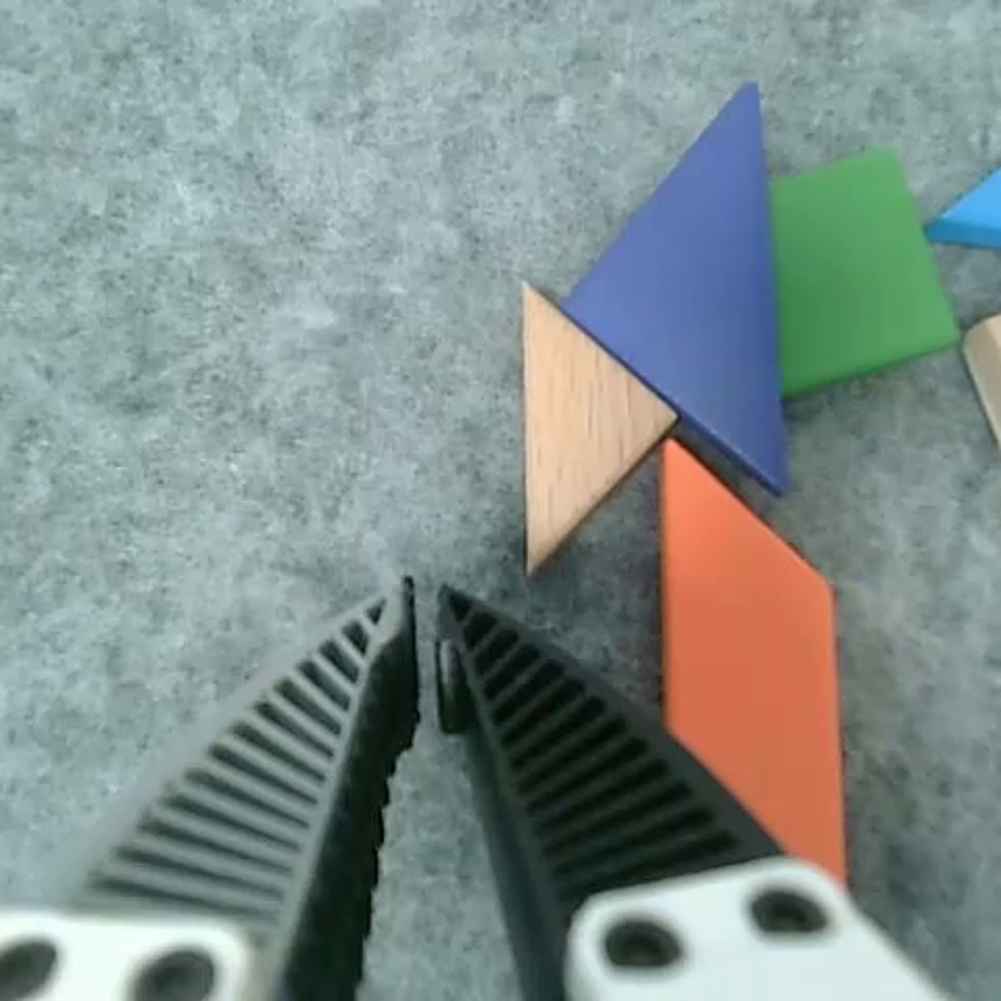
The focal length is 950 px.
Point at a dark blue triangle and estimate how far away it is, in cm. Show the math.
Position in the image: (676, 301)
Edges: (565, 301), (775, 287)
Apparent size = sqrt((775 - 565)^2 + (301 - 287)^2) = 210 px
Physical size ≈ 3.0 cm
Depth = focal length * physical size / apparent size = 950 * 3.0 / 210 = 13.6 cm
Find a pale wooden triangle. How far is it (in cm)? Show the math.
Position in the image: (593, 418)
Edges: (527, 428), (671, 426)
Apparent size = sqrt((671 - 527)^2 + (428 - 426)^2) = 144 px
Physical size ≈ 2.1 cm
Depth = focal length * physical size / apparent size = 950 * 2.1 / 144 = 13.9 cm
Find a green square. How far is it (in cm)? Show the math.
Position in the image: (862, 301)
Edges: (810, 171), (874, 370)
Apparent size = sqrt((874 - 810)^2 + (370 - 171)^2) = 209 px
Physical size ≈ 3.2 cm
Depth = focal length * physical size / apparent size = 950 * 3.2 / 209 = 14.5 cm
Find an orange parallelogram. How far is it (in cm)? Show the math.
Position in the image: (747, 609)
Edges: (663, 664), (834, 657)
Apparent size = sqrt((834 - 663)^2 + (664 - 657)^2) = 171 px
Physical size ≈ 2.3 cm
Depth = focal length * physical size / apparent size = 950 * 2.3 / 171 = 12.8 cm
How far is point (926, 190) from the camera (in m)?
0.157
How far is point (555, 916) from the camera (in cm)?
7.5
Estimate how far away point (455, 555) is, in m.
0.142
